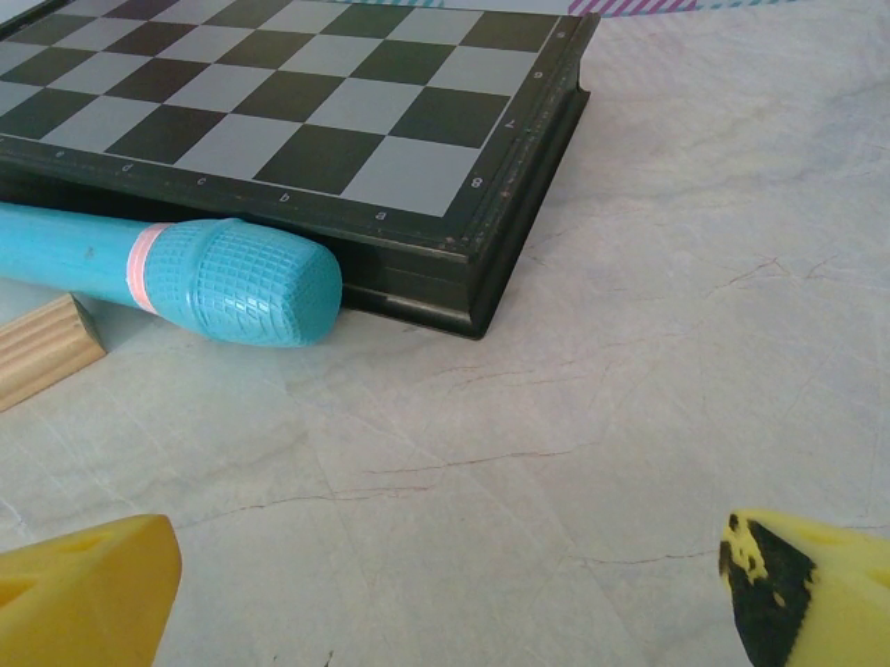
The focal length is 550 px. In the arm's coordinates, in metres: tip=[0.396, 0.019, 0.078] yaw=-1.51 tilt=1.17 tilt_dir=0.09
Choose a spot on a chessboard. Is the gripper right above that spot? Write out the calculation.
Chessboard: at (321, 97)
Where the gripper would land: (466, 632)
Offset right in the picture ≈ -0.055 m
Offset up in the picture ≈ 0.206 m
Picture right, in the arm's axes = (cos(yaw), sin(yaw)) = (cos(-1.51), sin(-1.51)) = (0.061, -0.998)
Picture up, in the arm's axes = (-sin(yaw), cos(yaw)) = (0.998, 0.061)
Move = offset right × picture right + offset up × picture up = -0.055 × (0.061, -0.998) + 0.206 × (0.998, 0.061) = (0.202, 0.067) m
Goal = tip + move = (0.396, 0.019) + (0.202, 0.067) = (0.598, 0.086) m
Length of the move = √(0.202² + 0.067²) = 0.213 m
Lined up (within 0.02 m)? 0.213 ≥ 0.02, so no
